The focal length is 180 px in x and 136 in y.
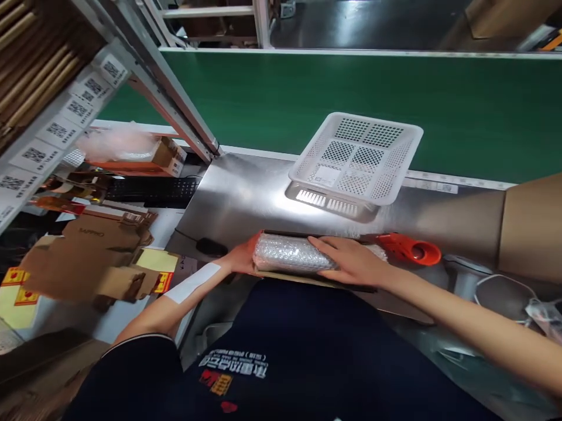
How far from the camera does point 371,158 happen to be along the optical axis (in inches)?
28.29

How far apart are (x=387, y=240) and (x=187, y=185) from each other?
77.2cm

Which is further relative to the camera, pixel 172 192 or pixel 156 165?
pixel 172 192

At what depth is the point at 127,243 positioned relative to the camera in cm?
60.4

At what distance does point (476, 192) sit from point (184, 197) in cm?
104.5

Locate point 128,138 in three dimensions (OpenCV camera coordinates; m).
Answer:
(-0.527, -0.330, 0.575)

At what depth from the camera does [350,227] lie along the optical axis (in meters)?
0.650

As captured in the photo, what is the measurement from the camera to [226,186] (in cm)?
73.3

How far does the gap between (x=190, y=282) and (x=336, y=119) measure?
0.824m

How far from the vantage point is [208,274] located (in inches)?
16.07

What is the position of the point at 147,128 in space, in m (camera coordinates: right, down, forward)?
(-0.451, -0.369, 0.565)

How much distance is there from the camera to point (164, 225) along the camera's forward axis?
2.355 ft

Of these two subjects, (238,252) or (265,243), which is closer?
(265,243)

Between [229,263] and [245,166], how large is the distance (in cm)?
50.8

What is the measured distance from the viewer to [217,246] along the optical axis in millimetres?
592

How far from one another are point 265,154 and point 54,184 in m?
0.826

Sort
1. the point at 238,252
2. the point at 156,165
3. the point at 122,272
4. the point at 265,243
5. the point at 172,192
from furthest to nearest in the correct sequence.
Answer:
the point at 172,192, the point at 156,165, the point at 122,272, the point at 238,252, the point at 265,243

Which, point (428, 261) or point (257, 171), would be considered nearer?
point (428, 261)

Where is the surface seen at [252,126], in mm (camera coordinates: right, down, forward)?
(-238, -930, 1500)

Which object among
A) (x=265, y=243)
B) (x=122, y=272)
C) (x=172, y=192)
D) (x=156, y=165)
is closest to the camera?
(x=265, y=243)

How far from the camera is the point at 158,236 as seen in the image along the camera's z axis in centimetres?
70.6

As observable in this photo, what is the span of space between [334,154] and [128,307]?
3.489ft

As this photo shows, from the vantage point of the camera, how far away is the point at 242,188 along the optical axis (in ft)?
2.476
